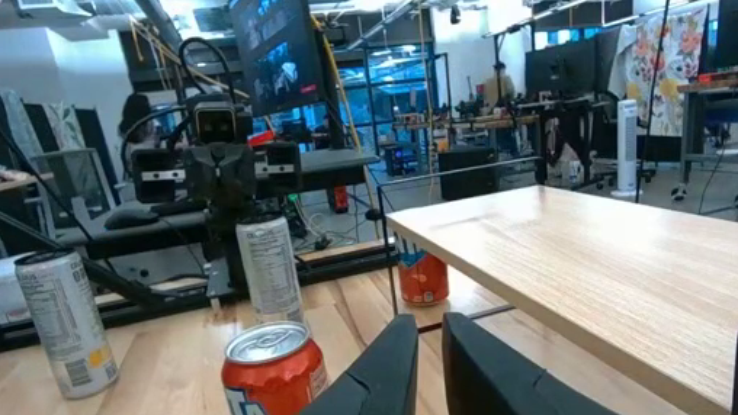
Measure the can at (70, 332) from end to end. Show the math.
Actual span: about 15.7 cm
Opposite edges: (44, 253), (91, 394)
Span in the image = sqrt((91 - 44)^2 + (394 - 253)^2) = 149 px
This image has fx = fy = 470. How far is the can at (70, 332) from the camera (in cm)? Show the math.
Distance from the camera = focal length * actual span / span in the image = 470 * 15.7 / 149 = 49.5 cm
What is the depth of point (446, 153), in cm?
467.4
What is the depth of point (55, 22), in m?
4.36
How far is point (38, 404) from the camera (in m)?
0.51
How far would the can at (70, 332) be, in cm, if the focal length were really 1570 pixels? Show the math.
Distance from the camera = focal length * actual span / span in the image = 1570 * 15.7 / 149 = 165.4 cm
